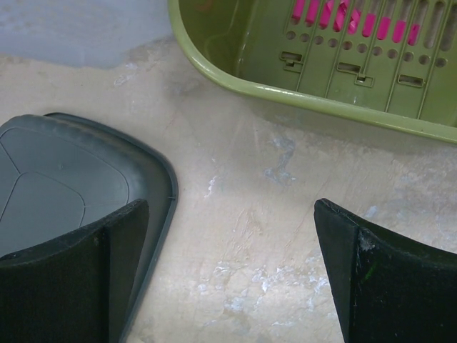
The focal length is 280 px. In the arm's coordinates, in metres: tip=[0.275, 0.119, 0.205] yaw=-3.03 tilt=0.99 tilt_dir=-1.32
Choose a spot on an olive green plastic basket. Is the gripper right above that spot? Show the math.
Olive green plastic basket: at (386, 74)
Going straight down, the gripper lands at: (266, 201)
Error right in the picture ≈ 0.133 m
Error up in the picture ≈ 0.135 m
Picture right, in the arm's axes = (cos(yaw), sin(yaw)) = (cos(-3.03), sin(-3.03)) = (-0.994, -0.111)
Picture up, in the arm's axes = (-sin(yaw), cos(yaw)) = (0.111, -0.994)
Move = error right × picture right + error up × picture up = 0.133 × (-0.994, -0.111) + 0.135 × (0.111, -0.994) = (-0.117, -0.149) m
Goal = tip + move = (0.275, 0.119) + (-0.117, -0.149) = (0.158, -0.030) m
Distance to move = √((-0.117)² + (-0.149)²) = 0.189 m
Lined up (within 0.02 m)? 0.189 ≥ 0.02, so no
